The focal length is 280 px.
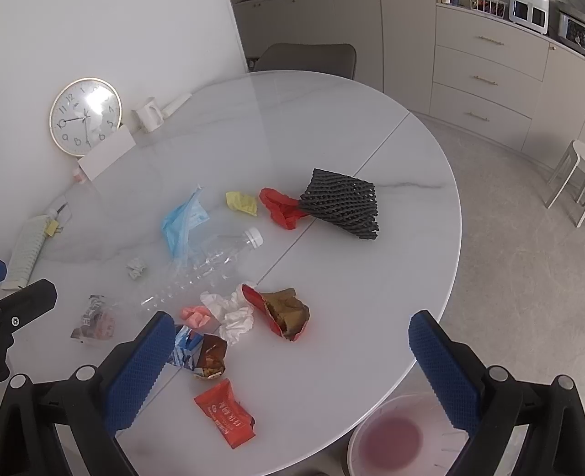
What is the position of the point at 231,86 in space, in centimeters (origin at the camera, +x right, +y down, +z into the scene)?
(-23.0, -56.4, 92.8)

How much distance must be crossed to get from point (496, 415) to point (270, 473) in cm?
31.7

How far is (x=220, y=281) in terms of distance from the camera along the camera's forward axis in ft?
1.392

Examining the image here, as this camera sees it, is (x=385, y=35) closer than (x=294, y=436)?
No

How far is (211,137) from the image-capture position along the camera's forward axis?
2.299 ft

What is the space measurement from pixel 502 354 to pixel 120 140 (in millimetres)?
1639

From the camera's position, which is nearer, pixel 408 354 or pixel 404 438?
pixel 408 354

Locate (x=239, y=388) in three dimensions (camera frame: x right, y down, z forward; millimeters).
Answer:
(-67, 192, 320)

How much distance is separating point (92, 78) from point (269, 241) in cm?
78.2

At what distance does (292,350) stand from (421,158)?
45.0cm

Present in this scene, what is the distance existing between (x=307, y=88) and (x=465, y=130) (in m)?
1.626

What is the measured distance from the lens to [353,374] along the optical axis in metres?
0.311

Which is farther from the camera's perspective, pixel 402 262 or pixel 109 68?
pixel 109 68

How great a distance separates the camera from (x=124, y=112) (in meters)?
0.785

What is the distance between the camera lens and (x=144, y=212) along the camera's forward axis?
558 mm

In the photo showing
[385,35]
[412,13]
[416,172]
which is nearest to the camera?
[416,172]

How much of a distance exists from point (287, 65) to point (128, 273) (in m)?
0.932

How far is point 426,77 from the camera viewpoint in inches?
65.00

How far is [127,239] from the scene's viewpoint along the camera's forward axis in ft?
1.692

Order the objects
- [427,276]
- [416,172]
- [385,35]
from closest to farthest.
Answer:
[427,276] < [416,172] < [385,35]

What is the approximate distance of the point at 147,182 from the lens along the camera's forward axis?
627 mm

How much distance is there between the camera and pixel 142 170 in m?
0.668

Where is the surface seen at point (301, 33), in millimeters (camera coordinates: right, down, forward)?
(83, -1760, 1966)
